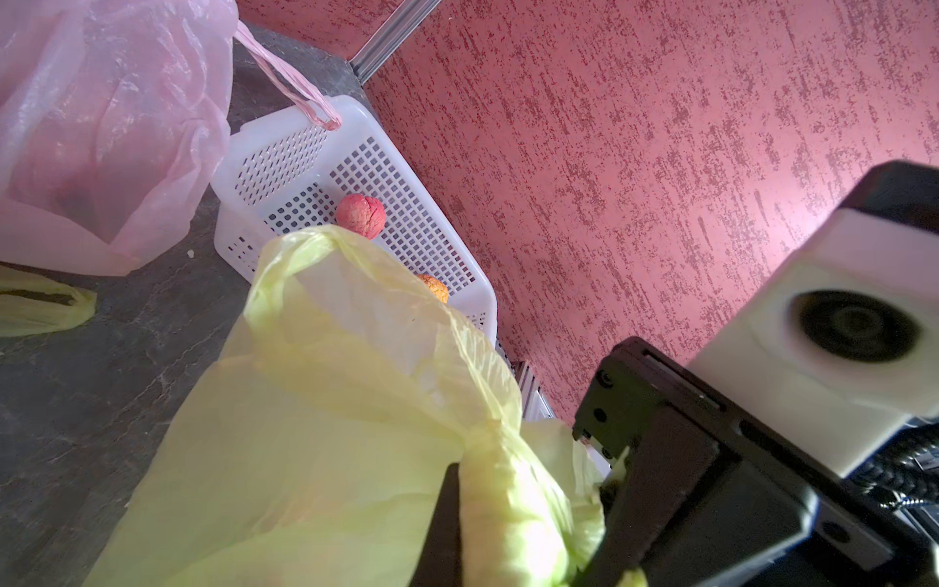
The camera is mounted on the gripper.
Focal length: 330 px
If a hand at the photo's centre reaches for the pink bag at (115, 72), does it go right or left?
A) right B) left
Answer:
B
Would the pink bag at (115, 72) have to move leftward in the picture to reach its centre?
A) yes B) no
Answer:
B
